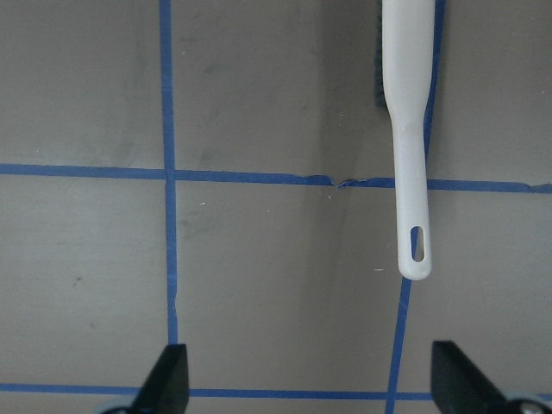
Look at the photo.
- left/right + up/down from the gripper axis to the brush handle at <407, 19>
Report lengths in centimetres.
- The gripper should go 8.4 centimetres right and 18.5 centimetres up.
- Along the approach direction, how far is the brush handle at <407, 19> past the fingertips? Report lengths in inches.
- Approximately 6.0 inches.
